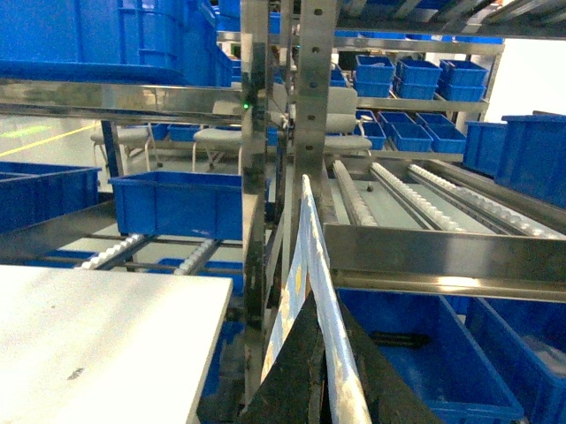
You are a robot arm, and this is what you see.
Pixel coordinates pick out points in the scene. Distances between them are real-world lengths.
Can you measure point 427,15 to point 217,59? Approximately 743mm.
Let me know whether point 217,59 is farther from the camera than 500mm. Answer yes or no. Yes.
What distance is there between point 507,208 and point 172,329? Approximately 726mm.
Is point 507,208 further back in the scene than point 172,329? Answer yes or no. Yes.
